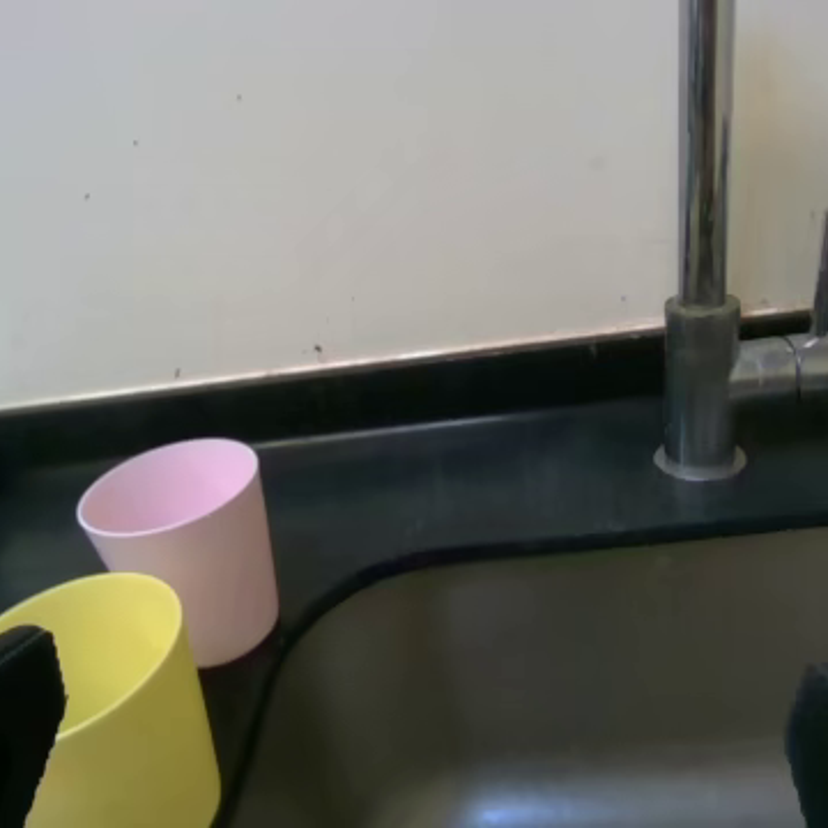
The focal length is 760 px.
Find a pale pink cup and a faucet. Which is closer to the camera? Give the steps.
Pale pink cup: at (180, 541), depth ≈ 30.5 cm
Faucet: at (702, 277), depth ≈ 36.9 cm
Compare the depths: 30.5 < 36.9
Answer: pale pink cup
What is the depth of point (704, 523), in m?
0.372
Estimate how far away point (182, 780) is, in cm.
24.1
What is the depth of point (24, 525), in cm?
47.8
